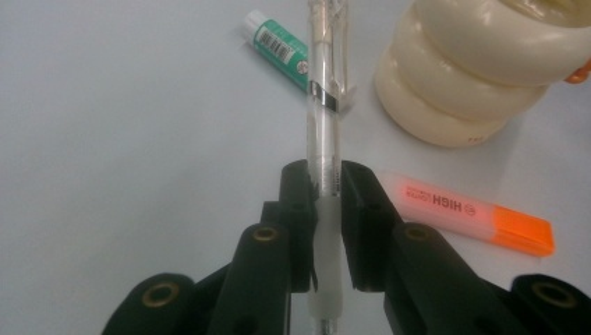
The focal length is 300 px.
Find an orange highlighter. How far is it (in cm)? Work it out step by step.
Position in the image: (430, 205)
Edges: (459, 231), (470, 198)
Size in pixels = √((470 - 459)² + (231 - 198)²) = 35 px
Physical size ≈ 2.3 cm
Depth = focal length × physical size / size in pixels = 300 × 2.3 / 35 = 19.7 cm
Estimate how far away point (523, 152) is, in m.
0.235
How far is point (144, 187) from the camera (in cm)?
17.6
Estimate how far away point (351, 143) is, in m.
0.213
